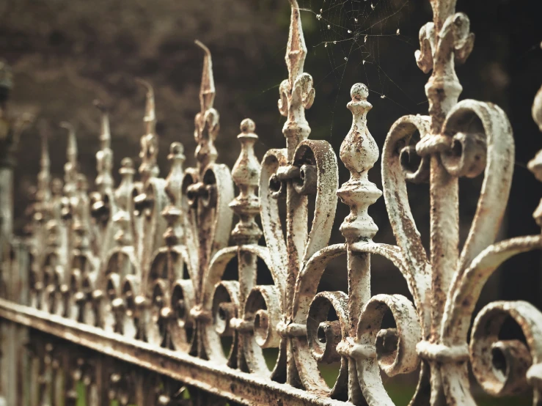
which farther the spear-shaped finial located at 207,116 vs the urn-shaped finial located at 359,170: the spear-shaped finial
depth separation the point at 411,324 to the point at 265,174: 194 millimetres
the metal spike located at 206,80 depth estimate: 1082 millimetres
the point at 470,151 distance from viewpoint: 746 millimetres
spatial distance the urn-shaped finial located at 359,170 to the spear-shaped finial located at 207,116: 277 millimetres
the point at 88,331 z distance from camera: 1355 millimetres
